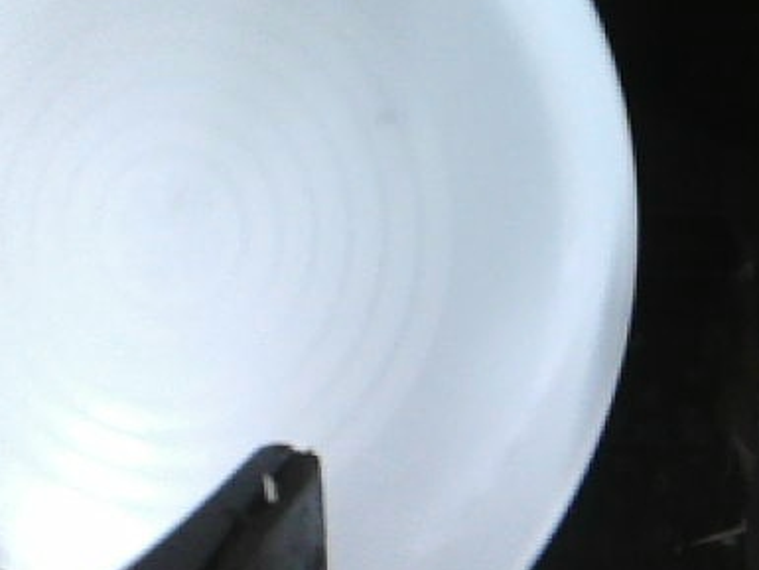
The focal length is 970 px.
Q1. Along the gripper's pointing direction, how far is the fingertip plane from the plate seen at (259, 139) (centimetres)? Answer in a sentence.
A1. The plate seen at (259, 139) lies ahead of the gripper tips, along the gripper axis, by 8.5 centimetres.

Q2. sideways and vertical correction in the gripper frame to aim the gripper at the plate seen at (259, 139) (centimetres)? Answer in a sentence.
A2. Aligning the claw with the plate seen at (259, 139) in the gripper frame takes 5.3 centimetres left and 2.4 centimetres up.

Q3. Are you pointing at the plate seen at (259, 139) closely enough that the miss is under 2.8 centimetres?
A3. no

